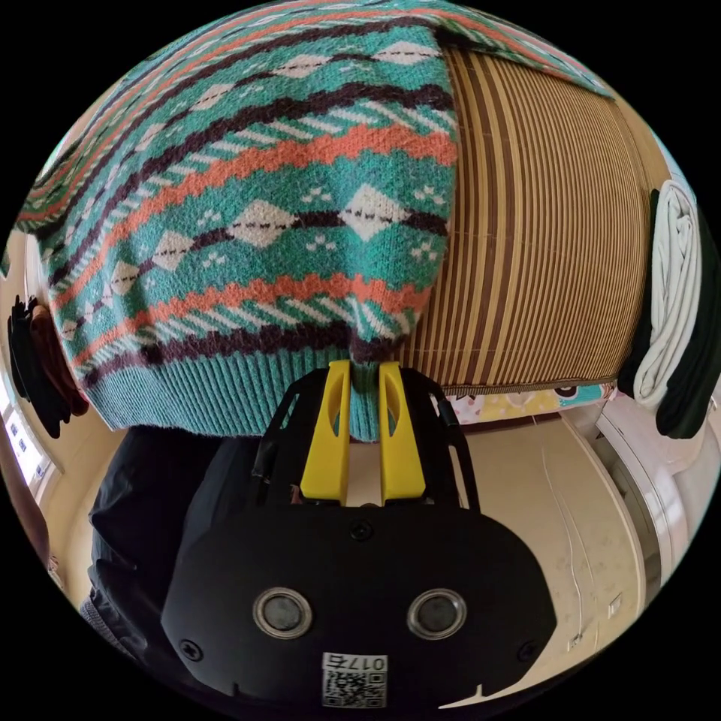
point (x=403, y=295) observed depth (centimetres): 11.2
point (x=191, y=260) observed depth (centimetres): 10.8
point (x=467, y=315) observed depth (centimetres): 15.2
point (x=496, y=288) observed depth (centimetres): 13.9
